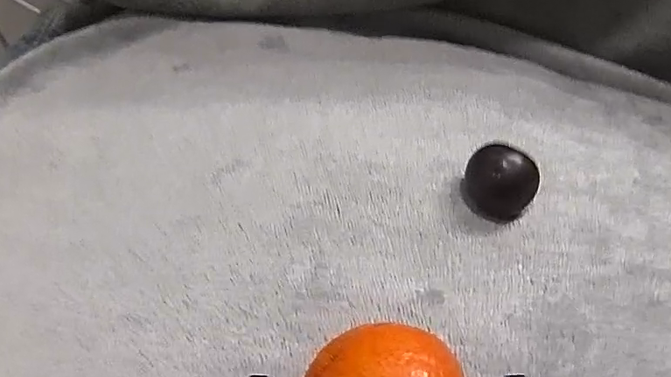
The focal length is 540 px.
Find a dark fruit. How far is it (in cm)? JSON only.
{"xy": [502, 176], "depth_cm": 16.9}
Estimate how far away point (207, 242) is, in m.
0.16
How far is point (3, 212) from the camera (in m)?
0.15
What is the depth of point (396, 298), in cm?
15.2
